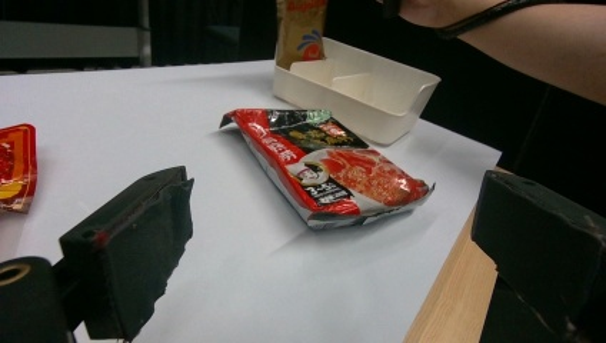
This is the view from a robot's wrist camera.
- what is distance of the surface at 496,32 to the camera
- 34.4 centimeters
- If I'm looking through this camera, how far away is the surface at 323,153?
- 30.4 centimeters
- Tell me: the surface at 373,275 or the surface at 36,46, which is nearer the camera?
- The surface at 373,275
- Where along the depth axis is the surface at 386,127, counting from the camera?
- 41.4 centimeters
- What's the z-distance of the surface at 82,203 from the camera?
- 22.6 centimeters
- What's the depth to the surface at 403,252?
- 26.0 centimeters
